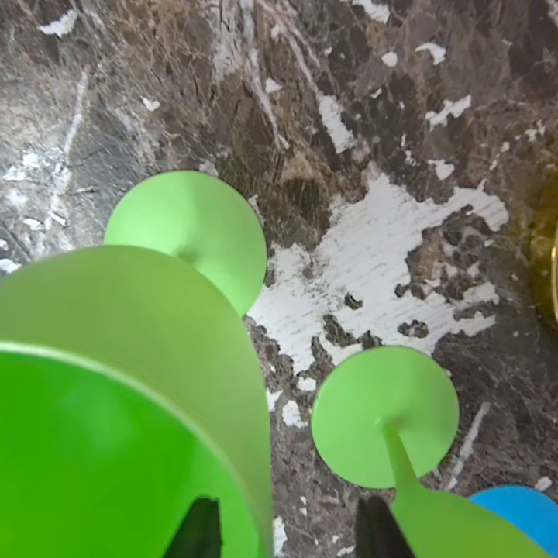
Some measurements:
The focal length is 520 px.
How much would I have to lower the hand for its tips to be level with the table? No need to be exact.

I'd estimate 15 cm.

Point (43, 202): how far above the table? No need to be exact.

It's 0 cm up.

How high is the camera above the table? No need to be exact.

The camera is at 23 cm.

